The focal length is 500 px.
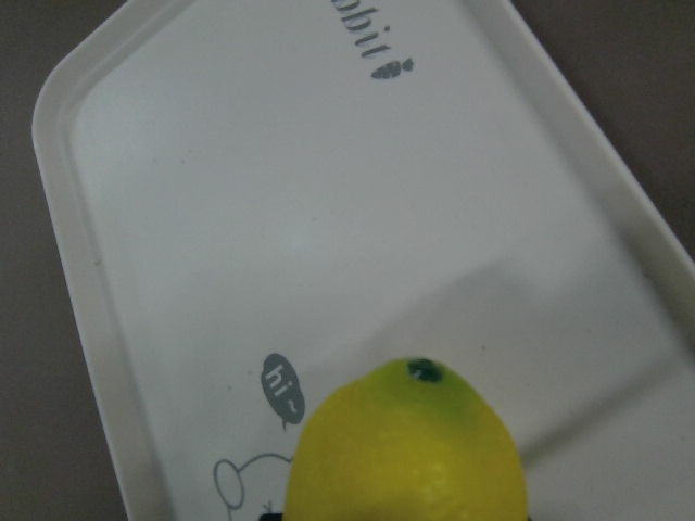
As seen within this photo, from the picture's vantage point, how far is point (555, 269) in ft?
0.540

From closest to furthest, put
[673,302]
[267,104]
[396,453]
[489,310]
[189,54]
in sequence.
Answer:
[396,453]
[673,302]
[489,310]
[267,104]
[189,54]

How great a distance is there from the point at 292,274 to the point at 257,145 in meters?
0.060

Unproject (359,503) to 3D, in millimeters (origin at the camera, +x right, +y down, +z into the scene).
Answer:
(2, 54, 111)

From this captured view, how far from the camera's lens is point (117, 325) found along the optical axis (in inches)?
9.30

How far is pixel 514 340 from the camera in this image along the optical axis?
16.7cm

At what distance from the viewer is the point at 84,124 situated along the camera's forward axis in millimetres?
267

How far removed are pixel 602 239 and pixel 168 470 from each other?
7.58 inches

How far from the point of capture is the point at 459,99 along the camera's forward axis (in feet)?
0.610

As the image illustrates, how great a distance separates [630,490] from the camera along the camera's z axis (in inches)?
5.82

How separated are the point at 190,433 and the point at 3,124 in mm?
223

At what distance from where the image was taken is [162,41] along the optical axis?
0.252 meters

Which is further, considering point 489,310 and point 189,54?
point 189,54

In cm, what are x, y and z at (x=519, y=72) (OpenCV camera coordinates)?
(6.0, -6.6, 17.6)

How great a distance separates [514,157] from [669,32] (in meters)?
0.062

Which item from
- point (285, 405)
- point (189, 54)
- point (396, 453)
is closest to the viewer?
point (396, 453)

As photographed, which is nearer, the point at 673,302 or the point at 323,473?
the point at 323,473

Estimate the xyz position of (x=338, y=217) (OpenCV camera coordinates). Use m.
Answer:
(-0.004, -0.016, 0.199)

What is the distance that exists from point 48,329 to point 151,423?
0.084 meters

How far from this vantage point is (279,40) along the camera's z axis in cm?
22.3

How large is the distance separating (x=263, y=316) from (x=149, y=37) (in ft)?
0.526

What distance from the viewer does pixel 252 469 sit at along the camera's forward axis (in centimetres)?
19.8

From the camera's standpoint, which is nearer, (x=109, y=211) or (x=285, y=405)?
(x=285, y=405)
